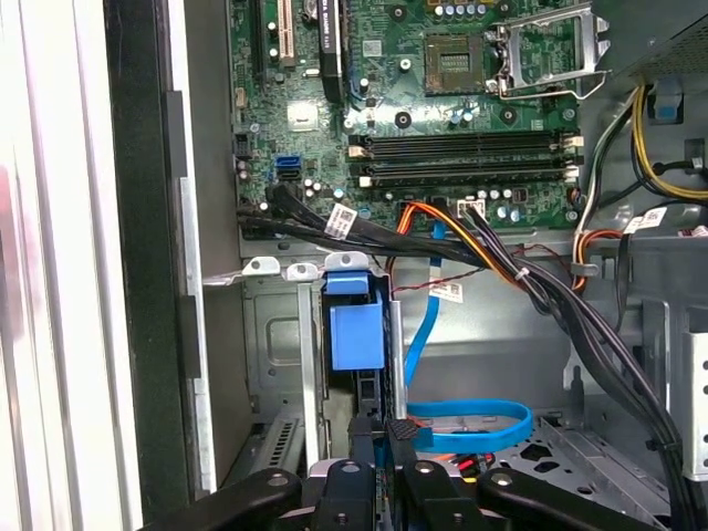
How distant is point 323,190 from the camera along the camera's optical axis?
12.29 inches

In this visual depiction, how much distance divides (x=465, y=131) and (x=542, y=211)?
0.264ft

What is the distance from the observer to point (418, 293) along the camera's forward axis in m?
0.337

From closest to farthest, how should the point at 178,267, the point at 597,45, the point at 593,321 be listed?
the point at 178,267 < the point at 593,321 < the point at 597,45

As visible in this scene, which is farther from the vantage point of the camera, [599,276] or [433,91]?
[433,91]

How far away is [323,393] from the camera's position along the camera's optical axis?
0.184m

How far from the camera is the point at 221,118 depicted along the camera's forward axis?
0.912 ft

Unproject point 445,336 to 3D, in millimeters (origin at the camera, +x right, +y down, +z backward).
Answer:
(72, 51, -338)

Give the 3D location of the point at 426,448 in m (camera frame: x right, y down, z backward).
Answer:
(0.027, 0.064, -0.156)

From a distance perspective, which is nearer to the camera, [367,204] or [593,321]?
[593,321]

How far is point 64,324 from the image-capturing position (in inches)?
13.29

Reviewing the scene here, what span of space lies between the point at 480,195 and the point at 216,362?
0.666 ft

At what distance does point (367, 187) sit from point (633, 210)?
0.652 feet

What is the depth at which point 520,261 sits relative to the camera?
0.882 feet

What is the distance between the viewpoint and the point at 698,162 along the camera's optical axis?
318mm

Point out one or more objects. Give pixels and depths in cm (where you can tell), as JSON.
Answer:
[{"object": "drive cage", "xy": [276, 333], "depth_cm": 33.4}, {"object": "blue cable", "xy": [478, 443]}, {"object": "disk", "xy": [361, 353], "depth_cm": 17.8}]

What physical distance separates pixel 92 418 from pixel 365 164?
0.288m

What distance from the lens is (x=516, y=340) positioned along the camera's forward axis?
0.337 m
